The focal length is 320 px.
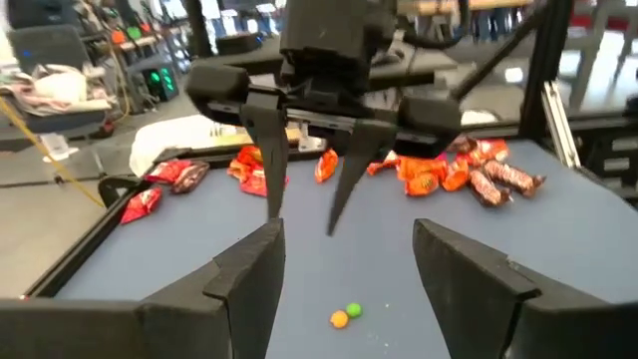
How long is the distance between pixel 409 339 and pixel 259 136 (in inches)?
8.75

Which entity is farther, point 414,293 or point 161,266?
point 161,266

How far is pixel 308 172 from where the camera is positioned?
58.6 cm

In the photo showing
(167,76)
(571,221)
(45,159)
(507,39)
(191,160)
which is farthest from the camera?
(167,76)

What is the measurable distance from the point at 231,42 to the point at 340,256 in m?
0.83

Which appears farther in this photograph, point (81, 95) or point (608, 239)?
point (81, 95)

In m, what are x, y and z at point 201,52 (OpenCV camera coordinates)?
(-0.372, -0.405, 0.999)

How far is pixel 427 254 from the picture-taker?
9.5cm

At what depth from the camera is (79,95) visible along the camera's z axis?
8.202ft

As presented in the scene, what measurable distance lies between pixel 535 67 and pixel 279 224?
629 millimetres

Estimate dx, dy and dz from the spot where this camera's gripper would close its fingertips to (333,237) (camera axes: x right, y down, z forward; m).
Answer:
(0.005, 0.053, 0.313)

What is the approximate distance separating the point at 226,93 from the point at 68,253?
38.1 centimetres

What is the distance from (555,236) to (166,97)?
5.05 meters

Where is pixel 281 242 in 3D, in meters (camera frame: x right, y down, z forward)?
(-0.012, 0.018, 0.095)

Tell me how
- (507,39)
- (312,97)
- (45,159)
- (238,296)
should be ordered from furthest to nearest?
(45,159)
(507,39)
(312,97)
(238,296)

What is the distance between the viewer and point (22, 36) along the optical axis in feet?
8.46

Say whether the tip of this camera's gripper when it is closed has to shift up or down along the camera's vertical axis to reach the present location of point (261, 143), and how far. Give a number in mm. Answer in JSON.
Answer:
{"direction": "up", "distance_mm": 46}

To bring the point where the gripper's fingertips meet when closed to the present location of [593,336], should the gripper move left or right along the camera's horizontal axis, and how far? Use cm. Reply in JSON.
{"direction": "right", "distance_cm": 2.7}

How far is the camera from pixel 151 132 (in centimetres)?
159.9

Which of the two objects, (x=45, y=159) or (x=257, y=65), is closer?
(x=257, y=65)

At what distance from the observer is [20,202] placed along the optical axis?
8.154 ft

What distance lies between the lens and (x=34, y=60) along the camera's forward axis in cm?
257.4

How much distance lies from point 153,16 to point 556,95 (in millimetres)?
5242

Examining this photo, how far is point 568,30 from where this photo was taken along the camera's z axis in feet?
1.70

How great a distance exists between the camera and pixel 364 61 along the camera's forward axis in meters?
0.19

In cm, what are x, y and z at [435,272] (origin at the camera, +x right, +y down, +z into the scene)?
(3.2, 2.5, 9.0)

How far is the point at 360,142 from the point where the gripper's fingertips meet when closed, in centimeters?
11.4
